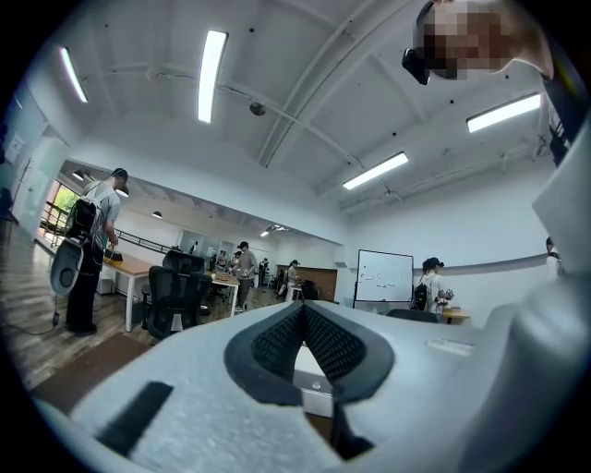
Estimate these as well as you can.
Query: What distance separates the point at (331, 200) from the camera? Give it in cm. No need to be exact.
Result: Approx. 393 centimetres.
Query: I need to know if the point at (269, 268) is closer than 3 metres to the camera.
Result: No.
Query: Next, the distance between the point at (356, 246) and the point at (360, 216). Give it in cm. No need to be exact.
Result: Approx. 86 centimetres.
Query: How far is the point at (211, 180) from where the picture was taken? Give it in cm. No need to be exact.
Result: Approx. 240 centimetres.
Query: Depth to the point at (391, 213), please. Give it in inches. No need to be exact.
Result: Approx. 116 inches.
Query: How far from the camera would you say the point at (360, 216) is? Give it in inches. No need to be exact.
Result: Approx. 148 inches.
